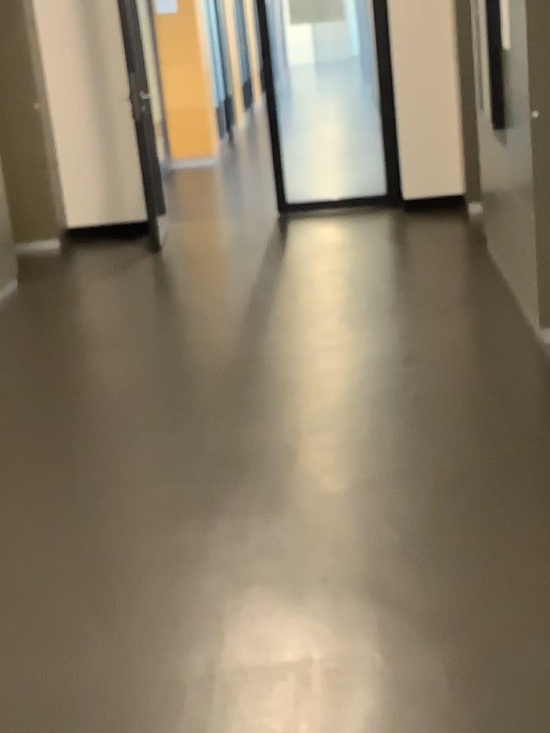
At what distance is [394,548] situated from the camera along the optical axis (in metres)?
3.45

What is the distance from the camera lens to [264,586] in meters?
3.32

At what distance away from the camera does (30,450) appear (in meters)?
4.52

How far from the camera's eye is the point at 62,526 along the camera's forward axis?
151 inches

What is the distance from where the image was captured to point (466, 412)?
445cm

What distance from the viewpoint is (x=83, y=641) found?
314 cm

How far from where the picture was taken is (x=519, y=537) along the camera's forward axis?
343 centimetres

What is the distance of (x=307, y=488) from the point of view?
12.9ft

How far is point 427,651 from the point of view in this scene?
9.59ft
